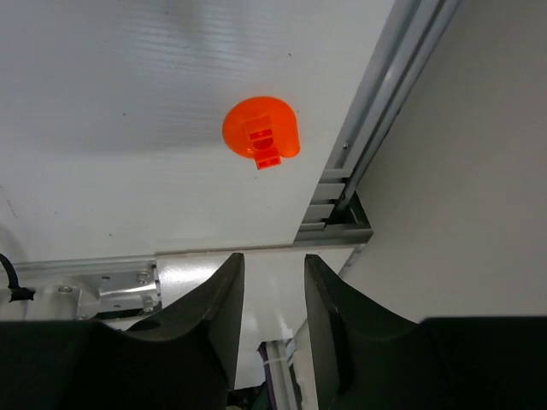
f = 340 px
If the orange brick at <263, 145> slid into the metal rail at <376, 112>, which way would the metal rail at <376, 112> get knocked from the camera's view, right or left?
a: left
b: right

b: right

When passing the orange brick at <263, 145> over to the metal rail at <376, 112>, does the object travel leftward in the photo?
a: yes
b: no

b: no

